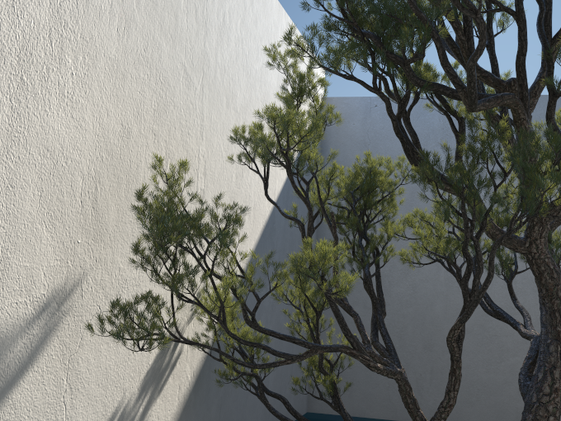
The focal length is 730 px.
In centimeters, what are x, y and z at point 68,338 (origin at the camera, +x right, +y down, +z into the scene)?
(-75, 45, 258)

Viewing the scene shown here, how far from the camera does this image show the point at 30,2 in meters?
2.36

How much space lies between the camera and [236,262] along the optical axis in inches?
111

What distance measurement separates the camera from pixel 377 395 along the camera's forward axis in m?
6.07

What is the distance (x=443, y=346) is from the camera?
235 inches

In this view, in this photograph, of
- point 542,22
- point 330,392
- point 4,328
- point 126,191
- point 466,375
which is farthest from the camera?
point 466,375

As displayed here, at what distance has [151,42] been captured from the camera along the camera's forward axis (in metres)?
3.19

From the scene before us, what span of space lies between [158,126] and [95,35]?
61cm

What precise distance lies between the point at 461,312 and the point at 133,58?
5.47ft

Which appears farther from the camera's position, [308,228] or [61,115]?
[308,228]

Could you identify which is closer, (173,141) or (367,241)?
(173,141)

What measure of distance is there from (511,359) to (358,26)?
13.1 feet

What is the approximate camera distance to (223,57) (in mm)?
4046

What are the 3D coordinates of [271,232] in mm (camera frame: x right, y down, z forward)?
(-64, 151, 5001)

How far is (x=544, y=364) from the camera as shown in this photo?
9.86ft

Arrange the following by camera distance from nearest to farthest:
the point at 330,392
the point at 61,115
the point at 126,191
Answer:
1. the point at 61,115
2. the point at 126,191
3. the point at 330,392

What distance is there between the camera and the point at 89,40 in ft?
8.87

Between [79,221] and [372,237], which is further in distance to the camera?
[372,237]

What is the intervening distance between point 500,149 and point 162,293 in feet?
5.29

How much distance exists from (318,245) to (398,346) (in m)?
3.49

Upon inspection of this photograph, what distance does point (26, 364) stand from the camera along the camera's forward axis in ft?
7.71

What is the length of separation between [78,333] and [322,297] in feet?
3.90

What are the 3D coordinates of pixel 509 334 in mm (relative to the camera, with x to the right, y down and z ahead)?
(1866, 1010, 5842)
